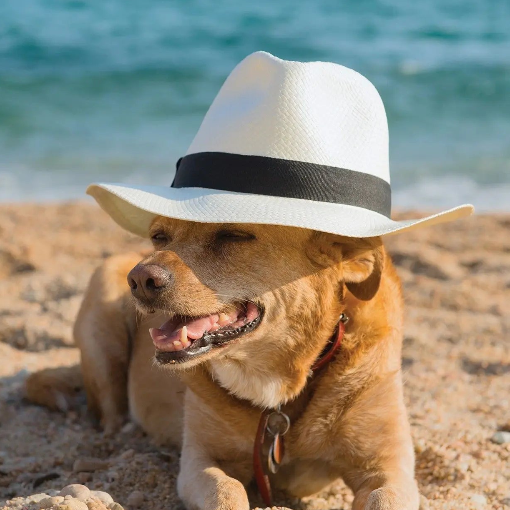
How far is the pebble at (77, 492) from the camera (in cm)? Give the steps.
Edge pixels: (60, 490), (91, 495)
Actual span: about 10.9 cm
Span in the image = sqrt((91 - 60)^2 + (495 - 490)^2) = 31 px
Focal length: about 900 px
Depth = focal length * actual span / span in the image = 900 * 10.9 / 31 = 316.5 cm
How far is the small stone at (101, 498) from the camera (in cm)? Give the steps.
Edge pixels: (90, 490), (113, 503)
Actual span: about 9.2 cm
Span in the image = sqrt((113 - 90)^2 + (503 - 490)^2) = 26 px
Depth = focal length * actual span / span in the image = 900 * 9.2 / 26 = 318.5 cm
